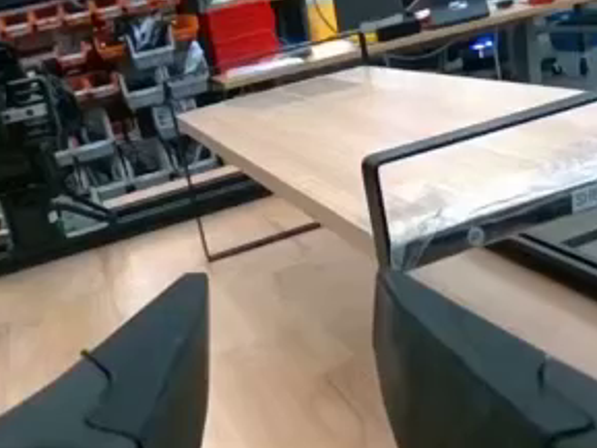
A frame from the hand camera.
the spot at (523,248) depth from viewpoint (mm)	538
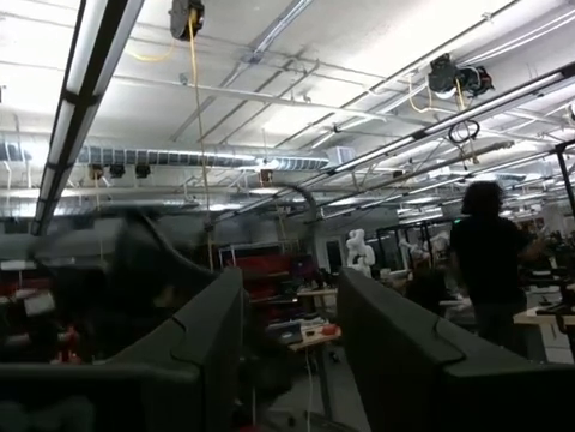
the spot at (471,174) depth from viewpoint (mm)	5997
